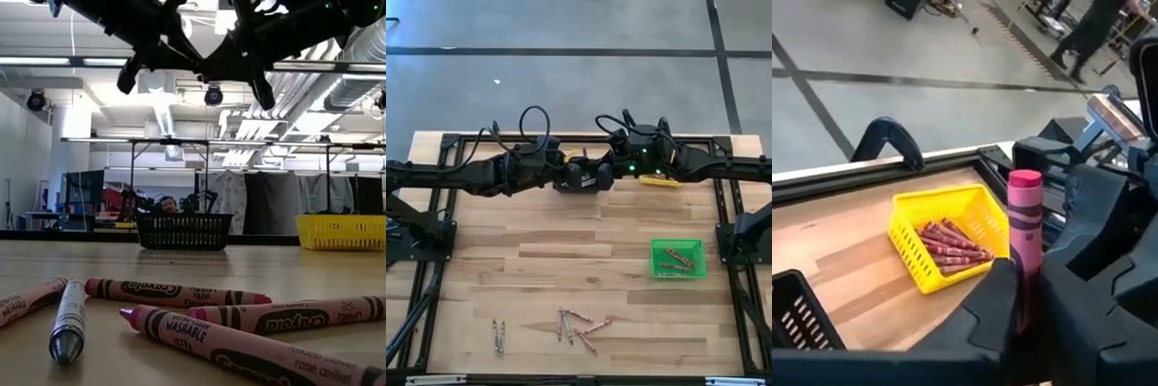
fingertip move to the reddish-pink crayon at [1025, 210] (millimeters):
left by 3, up by 24, back by 8
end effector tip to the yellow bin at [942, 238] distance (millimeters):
378
